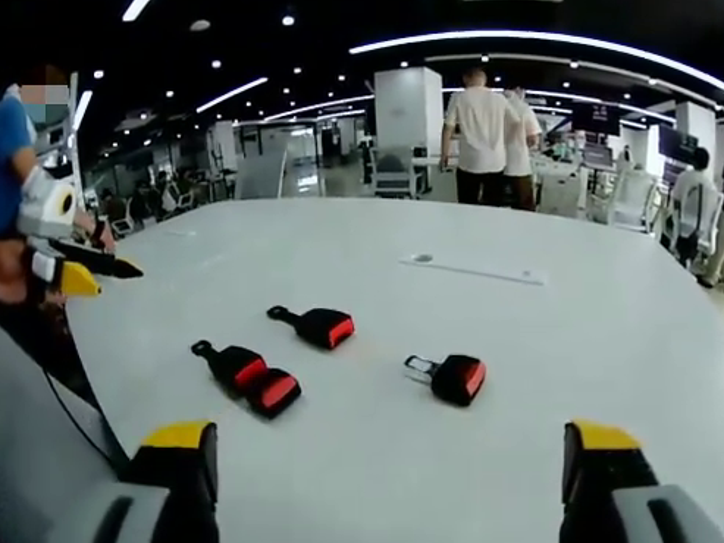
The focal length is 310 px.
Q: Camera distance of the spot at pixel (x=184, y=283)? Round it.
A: about 64 centimetres
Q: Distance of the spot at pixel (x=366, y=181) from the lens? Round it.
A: about 520 centimetres
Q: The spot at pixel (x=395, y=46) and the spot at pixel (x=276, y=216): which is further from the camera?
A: the spot at pixel (x=395, y=46)
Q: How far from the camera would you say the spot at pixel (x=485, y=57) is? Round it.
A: about 403 centimetres
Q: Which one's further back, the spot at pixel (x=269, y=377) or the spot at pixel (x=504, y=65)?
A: the spot at pixel (x=504, y=65)
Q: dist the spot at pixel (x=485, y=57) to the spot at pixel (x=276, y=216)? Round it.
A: about 506 centimetres
